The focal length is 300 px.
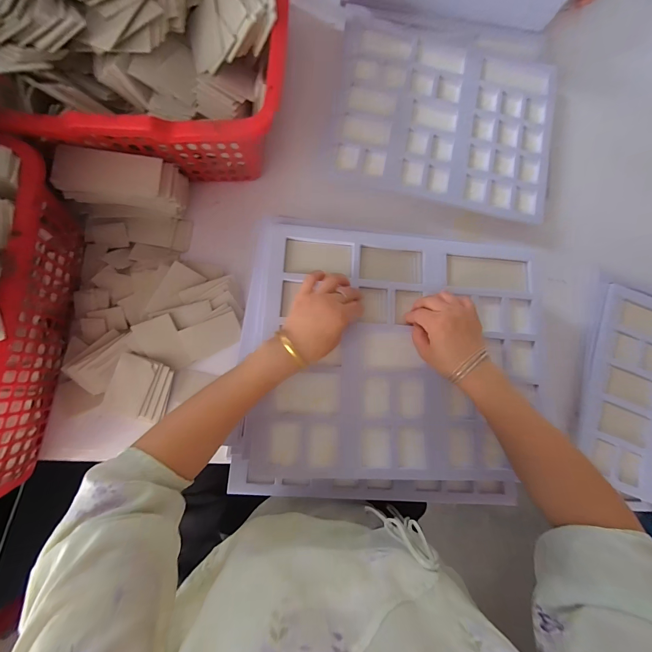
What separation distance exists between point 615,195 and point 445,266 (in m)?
0.659

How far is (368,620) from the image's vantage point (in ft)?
0.734

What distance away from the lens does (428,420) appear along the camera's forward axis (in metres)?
0.426

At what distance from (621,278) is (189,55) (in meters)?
0.995

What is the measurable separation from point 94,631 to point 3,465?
313 millimetres

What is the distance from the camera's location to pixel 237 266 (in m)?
0.536

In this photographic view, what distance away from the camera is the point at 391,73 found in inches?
23.13

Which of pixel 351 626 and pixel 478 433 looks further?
pixel 478 433

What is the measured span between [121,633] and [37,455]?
1.214 ft

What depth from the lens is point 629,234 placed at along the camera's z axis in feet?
2.376

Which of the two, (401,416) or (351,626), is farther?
(401,416)

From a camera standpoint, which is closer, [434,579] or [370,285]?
[434,579]

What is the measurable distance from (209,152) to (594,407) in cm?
75.4

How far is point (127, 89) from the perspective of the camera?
0.394 metres

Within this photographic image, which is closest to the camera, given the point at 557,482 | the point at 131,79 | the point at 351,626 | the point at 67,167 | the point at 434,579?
the point at 351,626

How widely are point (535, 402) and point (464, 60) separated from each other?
2.142 feet

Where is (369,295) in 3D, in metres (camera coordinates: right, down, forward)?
(0.064, -0.045, 0.449)

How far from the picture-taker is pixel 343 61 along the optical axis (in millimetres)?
584

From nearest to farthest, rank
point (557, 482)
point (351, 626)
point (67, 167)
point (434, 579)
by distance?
point (351, 626) < point (434, 579) < point (557, 482) < point (67, 167)

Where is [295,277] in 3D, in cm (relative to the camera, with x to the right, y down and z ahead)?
(-4.5, -7.0, 44.0)

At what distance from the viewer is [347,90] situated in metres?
0.580

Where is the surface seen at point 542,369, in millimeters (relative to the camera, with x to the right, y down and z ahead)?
(326, 66, 457)

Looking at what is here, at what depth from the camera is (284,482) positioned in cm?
43.1
